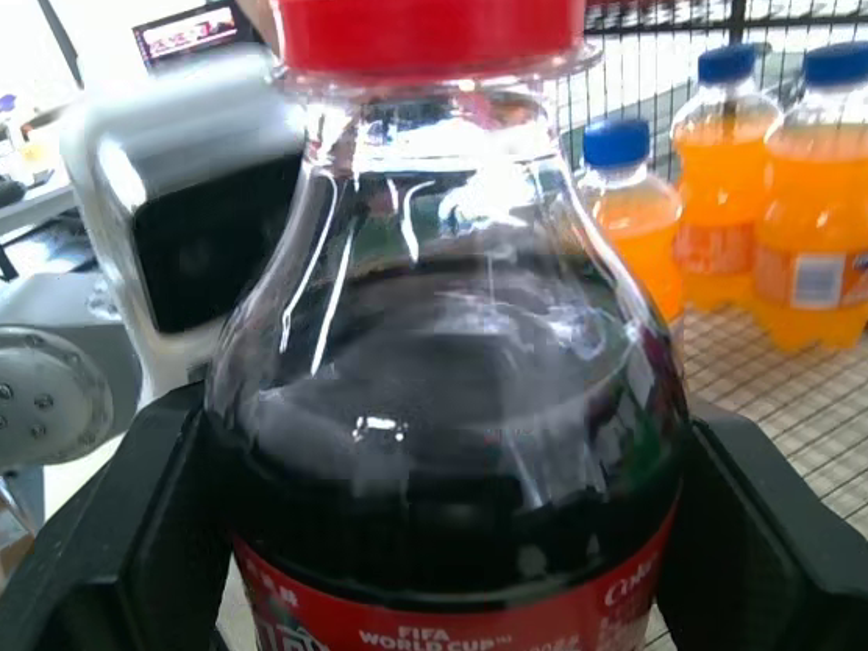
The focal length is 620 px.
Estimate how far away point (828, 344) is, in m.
0.35
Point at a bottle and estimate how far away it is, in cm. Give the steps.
Pixel: (818, 236)
Opposite edges: (818, 49), (818, 341)
Size in pixels = 341 - 49 = 292 px
Physical size ≈ 15.6 cm
Distance from the camera = focal length * physical size / size in pixels = 620 * 15.6 / 292 = 33.1 cm
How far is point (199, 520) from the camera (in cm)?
7.2
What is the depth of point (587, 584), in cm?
6.0
